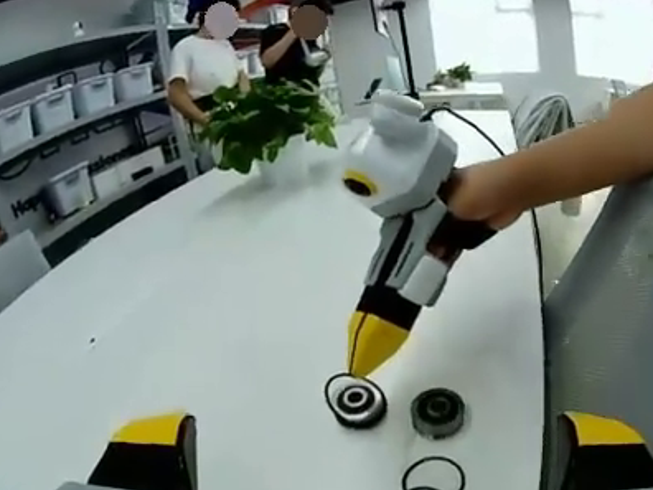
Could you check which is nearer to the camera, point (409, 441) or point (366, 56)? Point (409, 441).
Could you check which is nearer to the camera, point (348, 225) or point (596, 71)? Point (348, 225).
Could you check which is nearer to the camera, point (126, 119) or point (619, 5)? Point (126, 119).
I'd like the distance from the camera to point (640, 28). Its depth is about 291cm.
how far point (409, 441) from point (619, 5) Roughly 640cm in a straight line.
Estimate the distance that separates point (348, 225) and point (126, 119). 273cm
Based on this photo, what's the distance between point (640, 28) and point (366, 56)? About 461cm, straight-line.
